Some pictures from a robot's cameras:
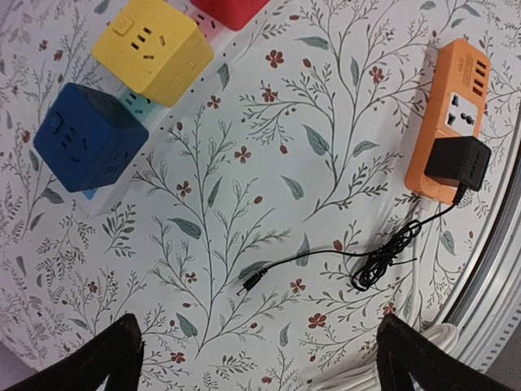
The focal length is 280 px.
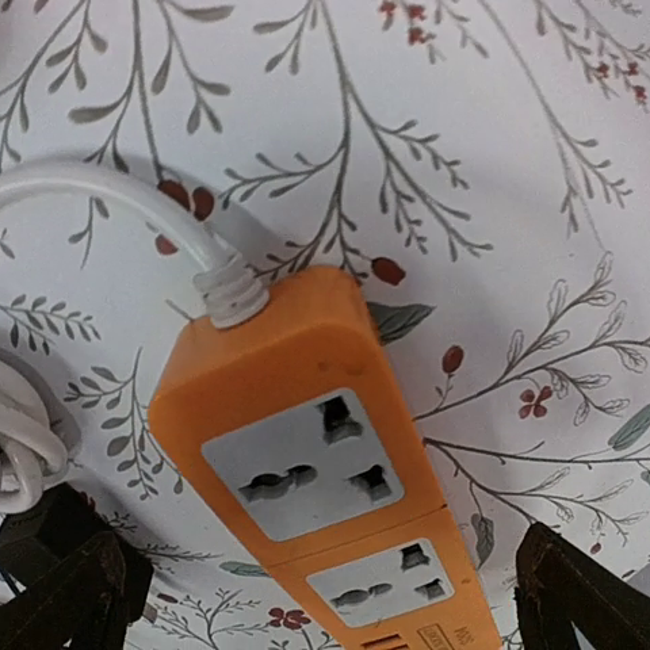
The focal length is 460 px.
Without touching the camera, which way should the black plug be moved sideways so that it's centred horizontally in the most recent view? right
